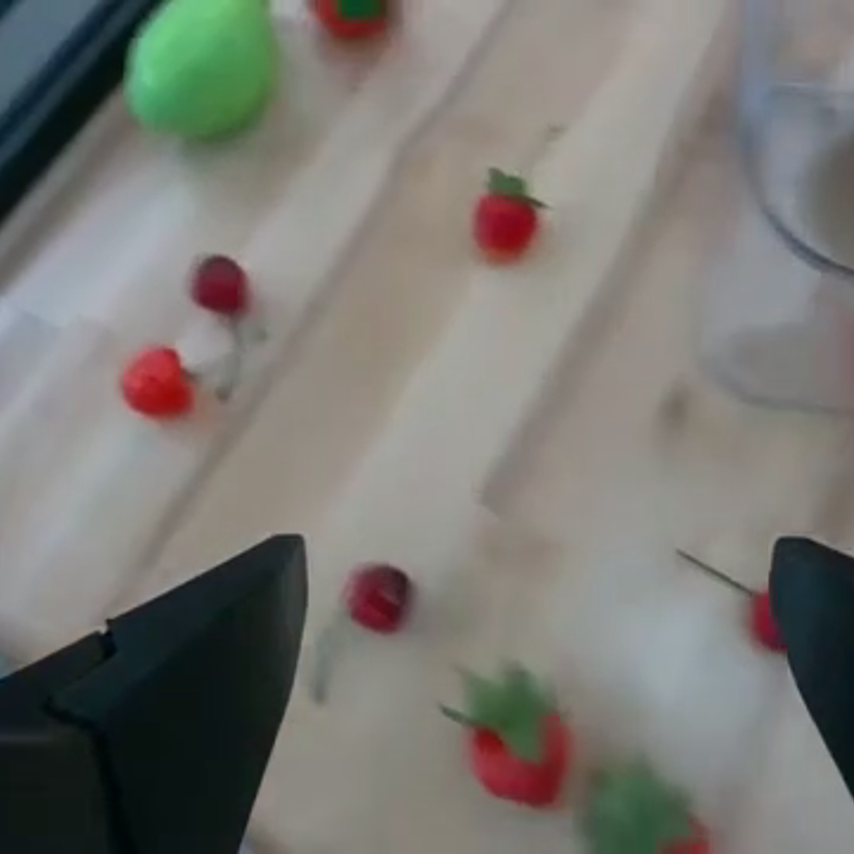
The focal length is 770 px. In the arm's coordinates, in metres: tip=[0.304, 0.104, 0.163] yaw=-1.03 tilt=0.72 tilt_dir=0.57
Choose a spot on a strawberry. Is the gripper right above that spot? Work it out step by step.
Strawberry: pixel (520, 734)
Going straight down, the gripper lands at: (514, 664)
Error right in the image ≈ 0.001 m
Error up in the image ≈ -0.022 m
Image right, in the arm's axes = (cos(yaw), sin(yaw)) = (cos(-1.03), sin(-1.03)) = (0.515, -0.857)
Image up, in the arm's axes = (-sin(yaw), cos(yaw)) = (0.857, 0.515)
Move = error right × image right + error up × image up = 0.001 × (0.515, -0.857) + (-0.022) × (0.857, 0.515) = (-0.018, -0.012) m
Target = tip + move = (0.304, 0.104) + (-0.018, -0.012) = (0.286, 0.092) m
Distance to move = √((-0.018)² + (-0.012)²) = 0.022 m
Lined up (within 0.02 m)? 0.022 ≥ 0.02, so no
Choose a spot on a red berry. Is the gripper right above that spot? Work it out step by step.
Red berry: pixel (378, 594)
Going straight down, the gripper lands at: (514, 664)
Error right in the image ≈ -0.045 m
Error up in the image ≈ 0.021 m
Image right, in the arm's axes = (cos(yaw), sin(yaw)) = (cos(-1.03), sin(-1.03)) = (0.515, -0.857)
Image up, in the arm's axes = (-sin(yaw), cos(yaw)) = (0.857, 0.515)
Move = error right × image right + error up × image up = -0.045 × (0.515, -0.857) + 0.021 × (0.857, 0.515) = (-0.005, 0.049) m
Target = tip + move = (0.304, 0.104) + (-0.005, 0.049) = (0.299, 0.153) m
Distance to move = √((-0.005)² + 0.049²) = 0.049 m
Lined up (within 0.02 m)? 0.049 ≥ 0.02, so no
